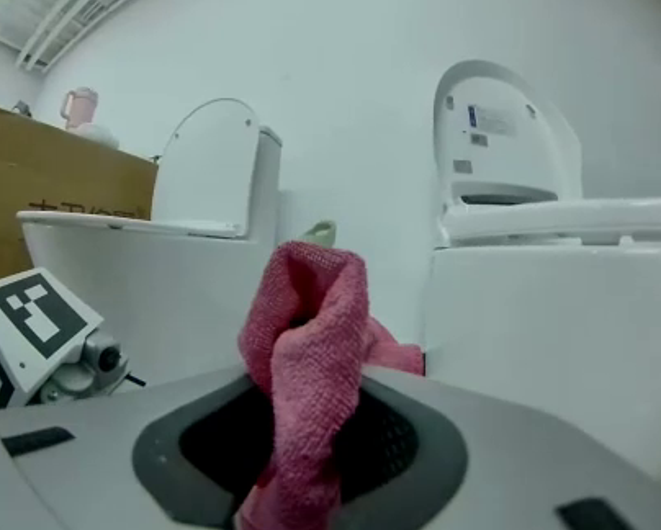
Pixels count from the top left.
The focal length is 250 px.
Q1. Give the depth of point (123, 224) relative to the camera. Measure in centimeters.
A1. 27.5 centimeters

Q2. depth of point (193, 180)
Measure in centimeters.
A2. 61.0 centimeters

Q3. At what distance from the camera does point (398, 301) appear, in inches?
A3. 30.5 inches

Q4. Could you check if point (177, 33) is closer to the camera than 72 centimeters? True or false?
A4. false

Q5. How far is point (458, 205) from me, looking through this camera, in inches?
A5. 20.5 inches

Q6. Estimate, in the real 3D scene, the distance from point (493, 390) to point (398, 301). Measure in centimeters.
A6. 50.0 centimeters

